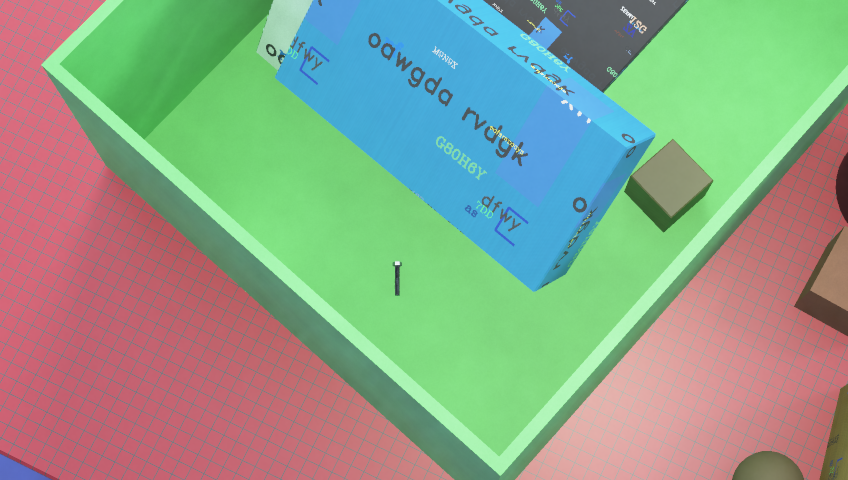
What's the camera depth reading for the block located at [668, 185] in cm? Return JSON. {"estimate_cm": 94.5}
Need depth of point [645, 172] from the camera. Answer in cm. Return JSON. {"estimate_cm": 94.7}
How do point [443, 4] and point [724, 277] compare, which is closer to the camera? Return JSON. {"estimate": "point [443, 4]"}
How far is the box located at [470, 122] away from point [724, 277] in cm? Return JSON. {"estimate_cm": 22.8}
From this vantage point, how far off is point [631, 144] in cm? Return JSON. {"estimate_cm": 78.2}
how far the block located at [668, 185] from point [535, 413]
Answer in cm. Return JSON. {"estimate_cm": 14.9}
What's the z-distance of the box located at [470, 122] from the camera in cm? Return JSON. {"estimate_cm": 81.7}
